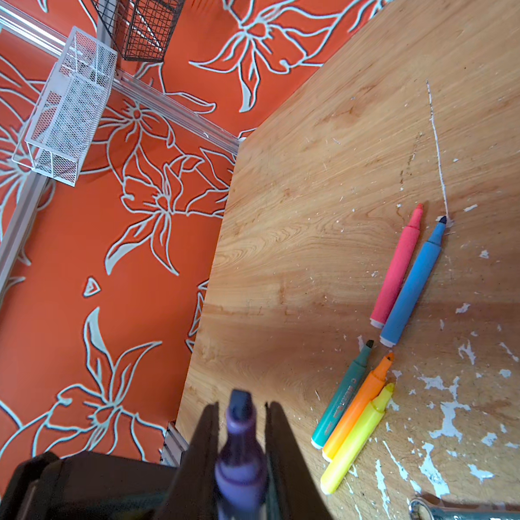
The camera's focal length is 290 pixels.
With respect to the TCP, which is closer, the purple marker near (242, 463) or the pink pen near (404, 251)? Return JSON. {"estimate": "purple marker"}
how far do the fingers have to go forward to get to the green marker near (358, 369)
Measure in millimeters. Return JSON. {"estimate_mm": 149}
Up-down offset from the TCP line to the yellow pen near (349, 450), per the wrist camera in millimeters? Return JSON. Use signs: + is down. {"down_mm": 193}
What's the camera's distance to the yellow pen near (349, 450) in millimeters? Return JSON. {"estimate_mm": 275}
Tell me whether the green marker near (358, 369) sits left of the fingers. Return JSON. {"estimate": false}
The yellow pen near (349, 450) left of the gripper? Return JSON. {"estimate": false}
